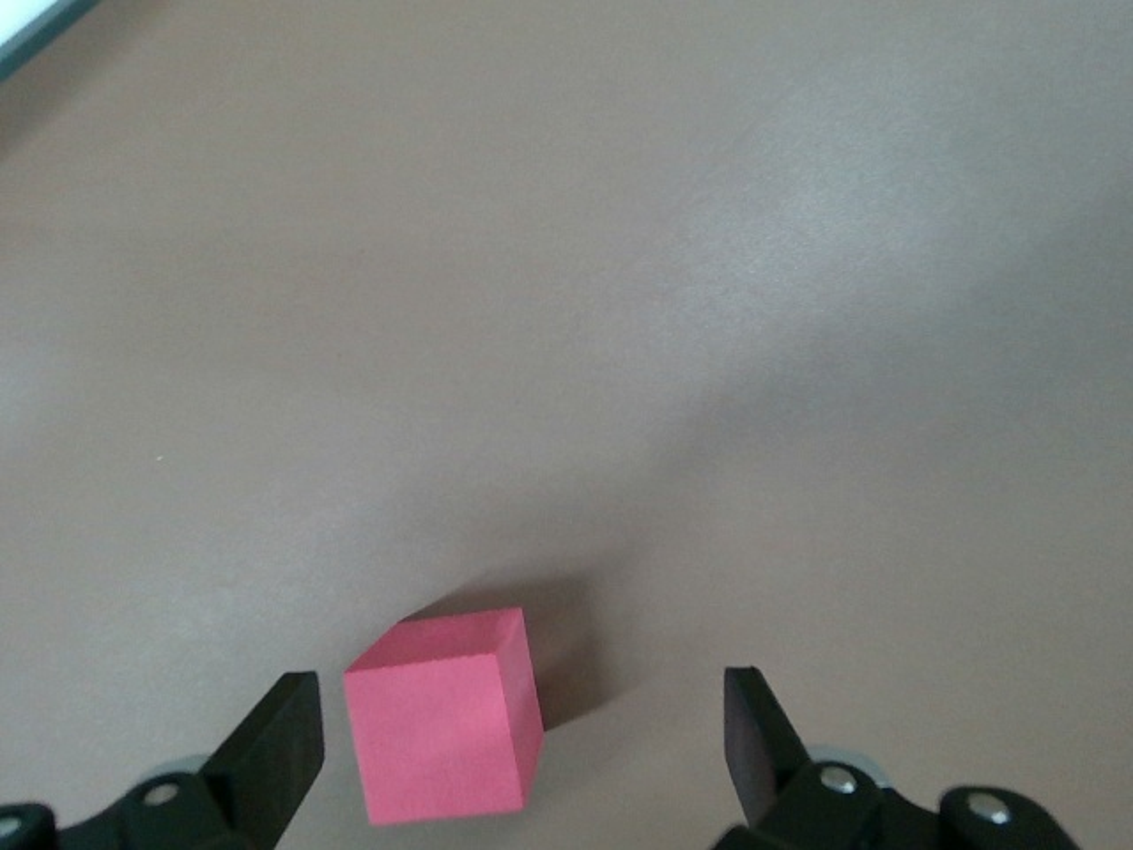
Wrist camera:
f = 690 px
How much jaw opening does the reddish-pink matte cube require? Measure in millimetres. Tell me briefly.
Roughly 73 mm.
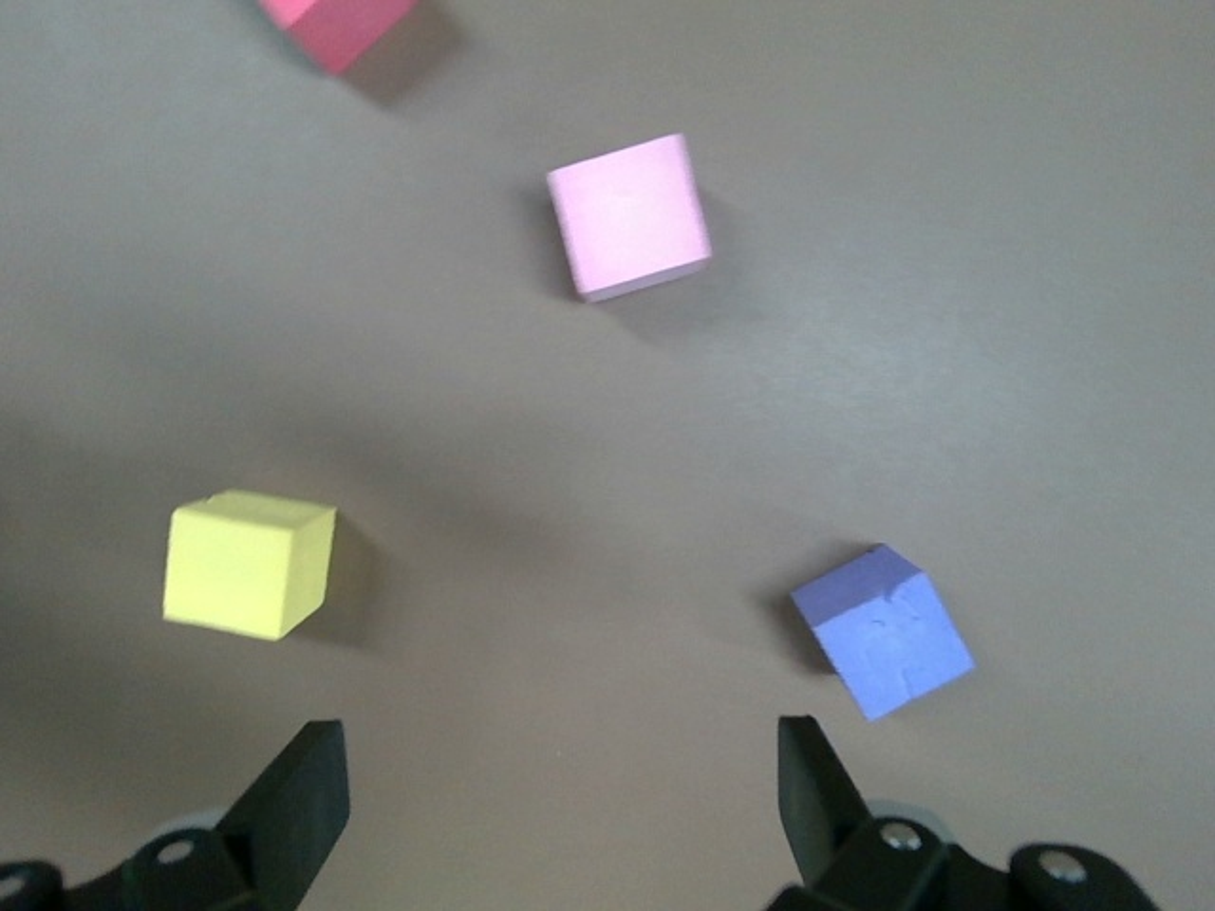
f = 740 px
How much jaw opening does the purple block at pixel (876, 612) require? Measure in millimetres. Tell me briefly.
Roughly 62 mm.
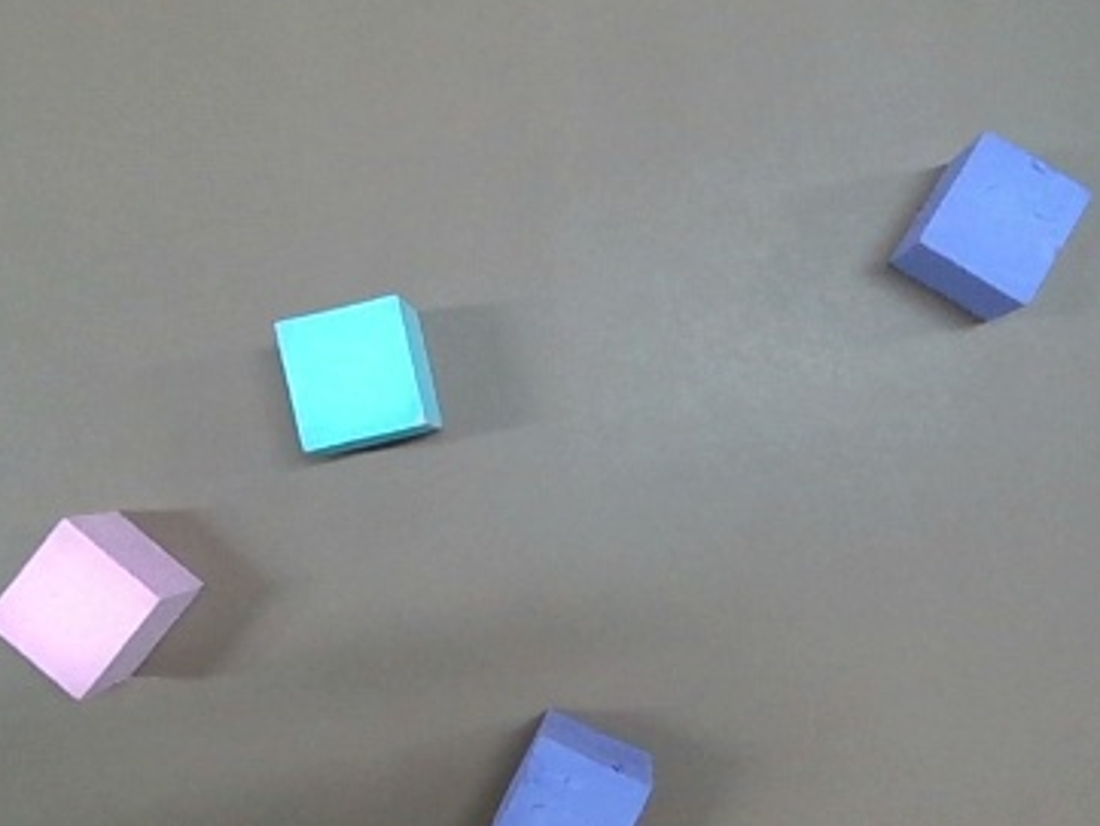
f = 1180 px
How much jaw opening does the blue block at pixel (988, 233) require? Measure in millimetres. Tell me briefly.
Roughly 63 mm.
